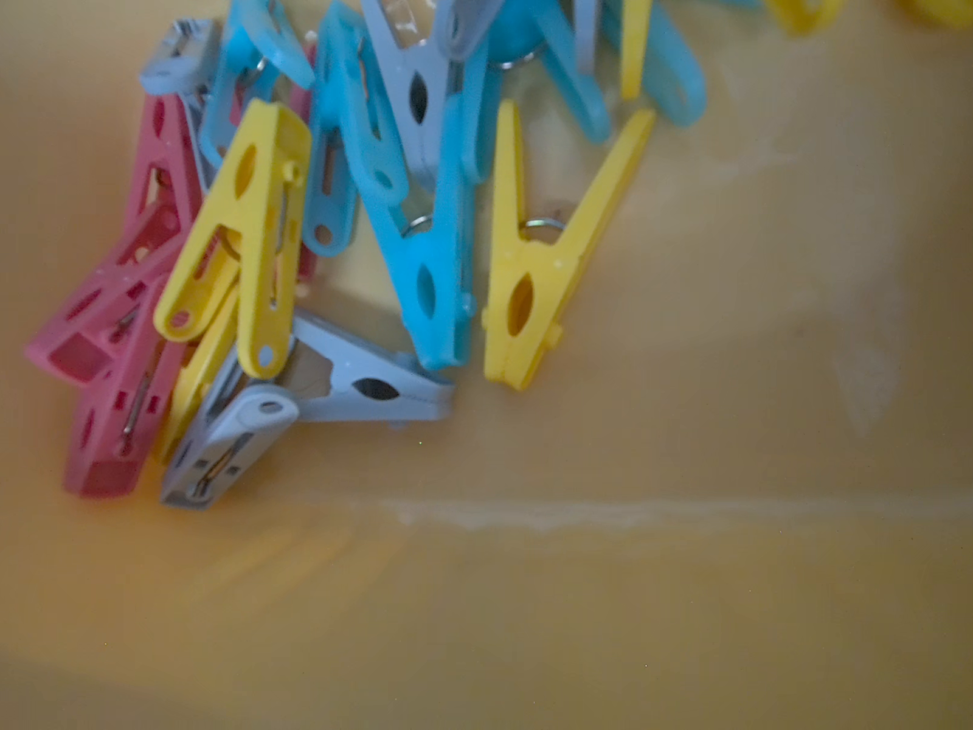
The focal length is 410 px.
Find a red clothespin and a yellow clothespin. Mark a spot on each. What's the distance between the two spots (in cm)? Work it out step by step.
Red clothespin: at (74, 345), depth ≈ 10.0 cm
Yellow clothespin: at (536, 269), depth ≈ 8.4 cm
Offset in the image plane ≈ 11.1 cm
Depth offset = 10.0 - 8.4 = 1.6 cm
Straight-line distance = √(offset in the image plane² + depth offset²) = √(11.1² + 1.6²) = 11.2 cm
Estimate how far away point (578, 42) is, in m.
0.081
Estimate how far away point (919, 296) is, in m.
0.075
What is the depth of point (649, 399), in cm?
8.7
